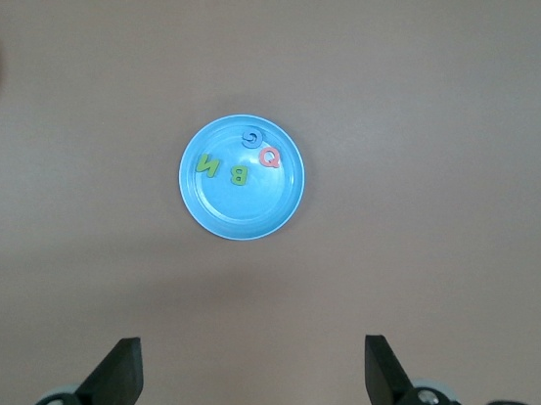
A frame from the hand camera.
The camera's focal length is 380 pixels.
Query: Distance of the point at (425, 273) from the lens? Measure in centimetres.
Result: 62.7 cm.
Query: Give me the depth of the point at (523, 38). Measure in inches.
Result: 23.6 in.
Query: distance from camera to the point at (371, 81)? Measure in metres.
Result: 0.609 m.
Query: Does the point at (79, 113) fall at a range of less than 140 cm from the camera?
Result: Yes.
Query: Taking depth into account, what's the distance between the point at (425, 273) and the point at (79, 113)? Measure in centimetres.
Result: 62.9 cm.
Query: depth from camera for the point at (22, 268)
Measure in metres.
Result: 0.637 m.
